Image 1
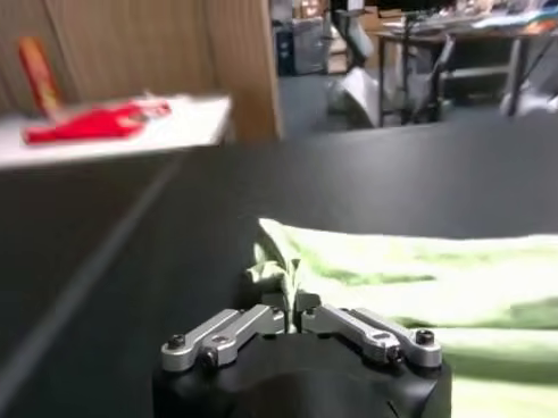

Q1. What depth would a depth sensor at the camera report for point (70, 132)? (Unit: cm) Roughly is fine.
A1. ~77 cm

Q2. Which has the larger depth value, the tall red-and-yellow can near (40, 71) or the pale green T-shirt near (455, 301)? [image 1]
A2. the tall red-and-yellow can

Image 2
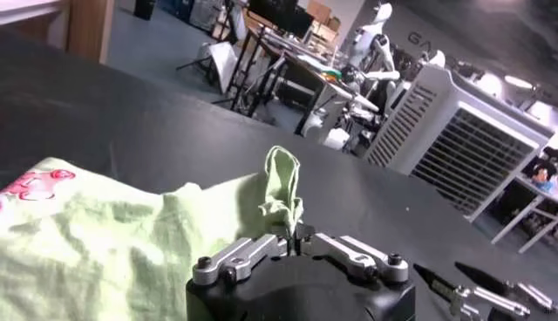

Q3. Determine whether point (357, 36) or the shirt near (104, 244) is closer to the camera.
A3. the shirt near (104, 244)

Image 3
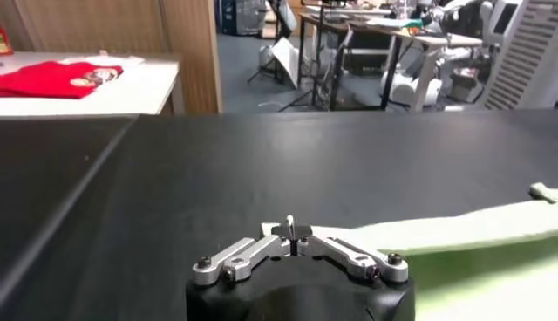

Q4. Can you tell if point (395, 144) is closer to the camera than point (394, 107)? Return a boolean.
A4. true

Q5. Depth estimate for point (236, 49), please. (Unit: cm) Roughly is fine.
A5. ~472 cm

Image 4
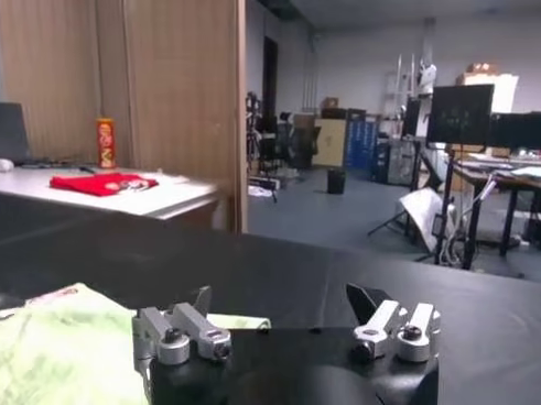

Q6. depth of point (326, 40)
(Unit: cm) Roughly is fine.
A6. ~744 cm

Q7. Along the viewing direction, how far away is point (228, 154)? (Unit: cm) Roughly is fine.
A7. ~163 cm

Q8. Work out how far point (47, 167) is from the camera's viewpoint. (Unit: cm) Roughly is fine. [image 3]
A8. ~42 cm

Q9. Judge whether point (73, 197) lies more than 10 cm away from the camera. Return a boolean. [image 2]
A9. true

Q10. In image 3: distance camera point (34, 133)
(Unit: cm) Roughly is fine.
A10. ~50 cm

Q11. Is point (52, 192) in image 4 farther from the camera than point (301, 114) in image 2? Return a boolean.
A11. false

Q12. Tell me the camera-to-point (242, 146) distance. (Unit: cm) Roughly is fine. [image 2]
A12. ~52 cm

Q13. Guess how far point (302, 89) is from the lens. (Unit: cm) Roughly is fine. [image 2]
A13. ~402 cm

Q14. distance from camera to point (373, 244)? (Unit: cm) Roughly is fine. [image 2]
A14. ~45 cm

